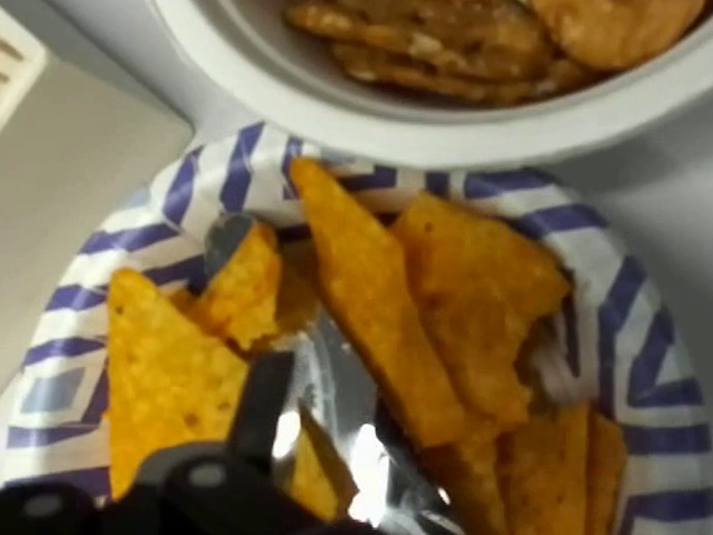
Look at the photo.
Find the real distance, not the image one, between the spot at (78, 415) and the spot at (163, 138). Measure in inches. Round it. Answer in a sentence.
In the real scene, the spot at (78, 415) and the spot at (163, 138) are separated by 3 inches, point to point.
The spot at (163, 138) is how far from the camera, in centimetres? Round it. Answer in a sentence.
The spot at (163, 138) has a depth from the camera of 23 centimetres.
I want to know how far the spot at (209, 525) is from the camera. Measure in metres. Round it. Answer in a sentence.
Looking through the camera, the spot at (209, 525) is about 0.11 metres away.
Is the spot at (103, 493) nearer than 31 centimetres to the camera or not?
Yes
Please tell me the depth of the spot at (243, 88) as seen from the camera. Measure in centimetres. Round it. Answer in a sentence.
The distance from the camera to the spot at (243, 88) is 17 centimetres.
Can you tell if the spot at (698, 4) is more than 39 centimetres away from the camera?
No
